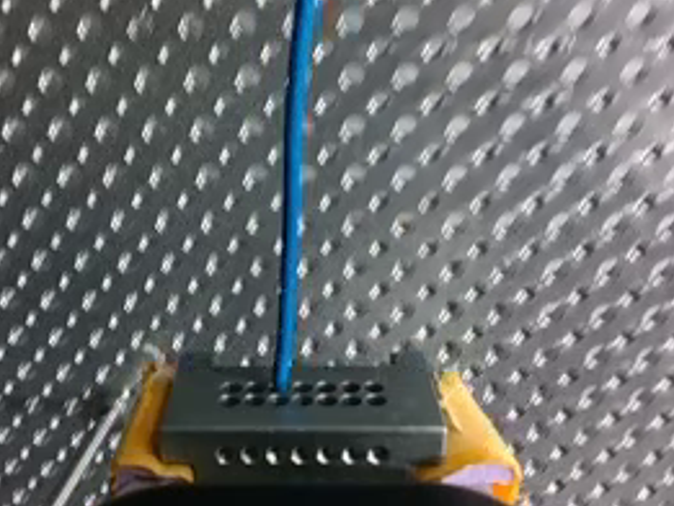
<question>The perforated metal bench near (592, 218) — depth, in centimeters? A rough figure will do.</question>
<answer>around 31cm</answer>
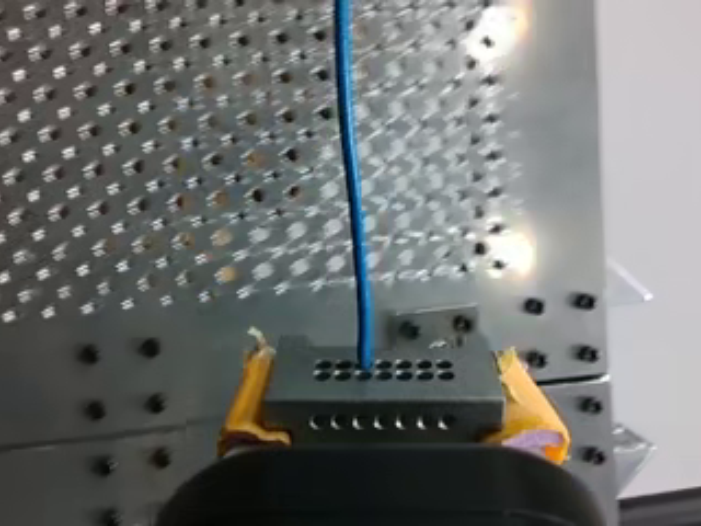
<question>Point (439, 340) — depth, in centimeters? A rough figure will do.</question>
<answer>around 36cm</answer>
